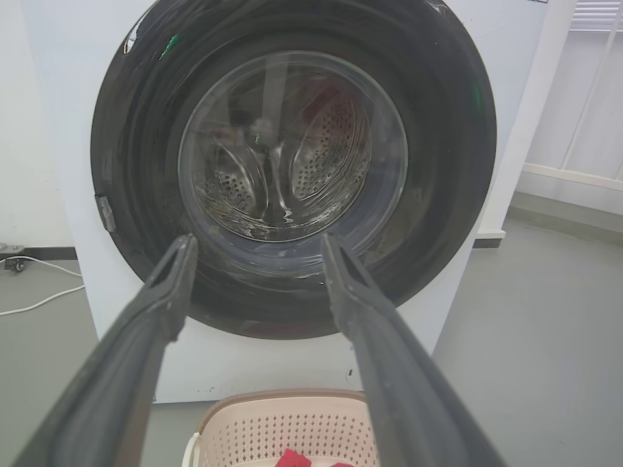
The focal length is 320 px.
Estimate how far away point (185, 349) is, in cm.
55.1
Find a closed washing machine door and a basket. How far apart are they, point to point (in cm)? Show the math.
Closed washing machine door: pixel (437, 149), depth ≈ 39.1 cm
Basket: pixel (267, 421), depth ≈ 52.3 cm
Gap in the image plane ≈ 46.7 cm
Depth gap = 52.3 − 39.1 = 13.2 cm
Distance = √(gap in the image plane² + depth gap²) = √(46.7² + 13.2²) = 48.5 cm
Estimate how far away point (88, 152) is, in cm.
38.9
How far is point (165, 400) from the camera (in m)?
0.609
